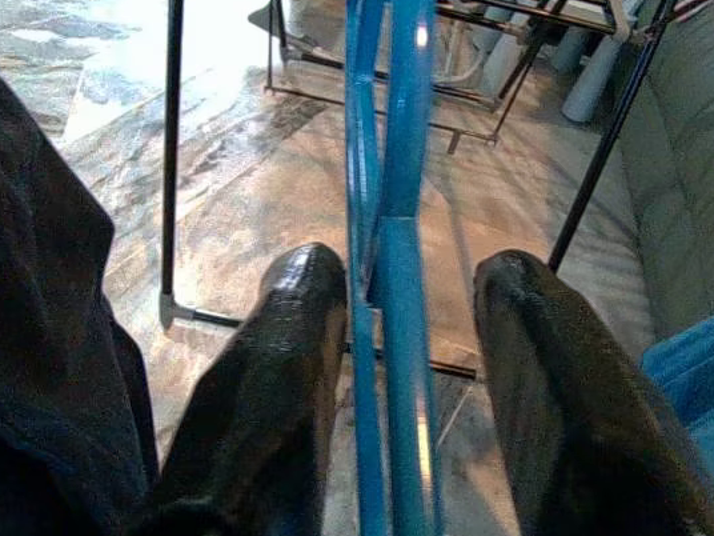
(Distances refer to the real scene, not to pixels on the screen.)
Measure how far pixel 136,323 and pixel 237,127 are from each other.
457 millimetres
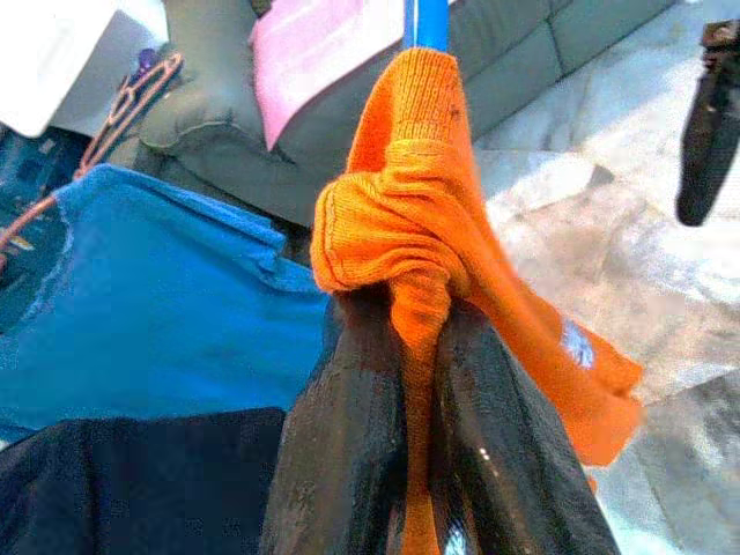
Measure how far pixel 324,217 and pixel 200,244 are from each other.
654 millimetres
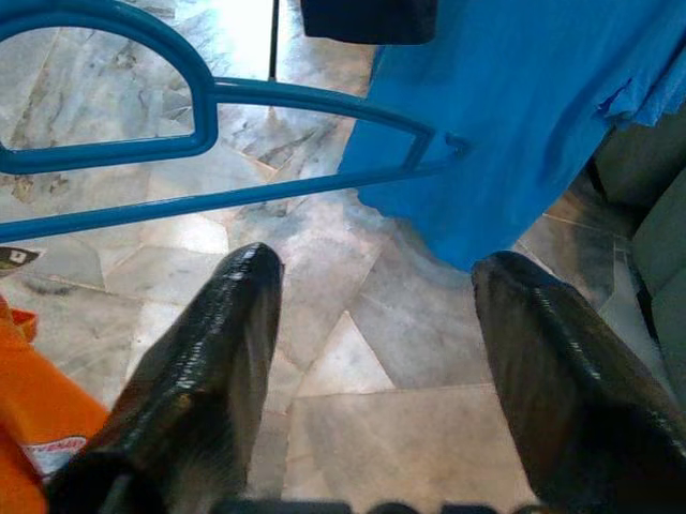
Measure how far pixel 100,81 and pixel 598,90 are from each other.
1063 millimetres
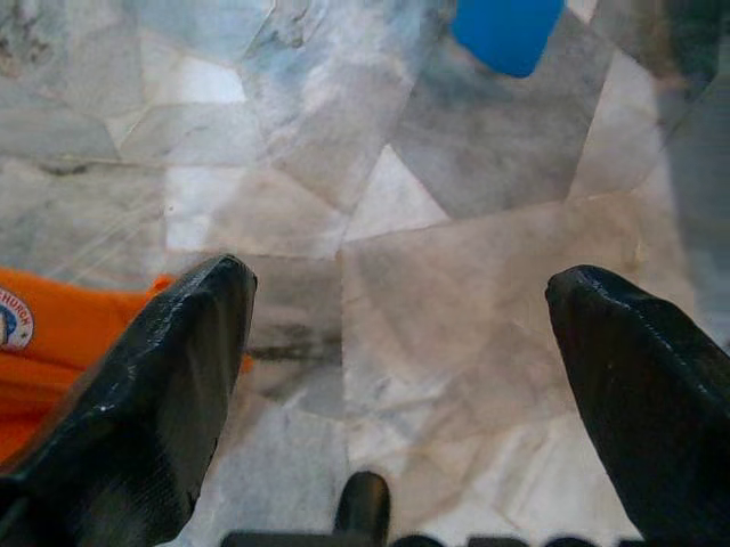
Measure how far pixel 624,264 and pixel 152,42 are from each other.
869 millimetres
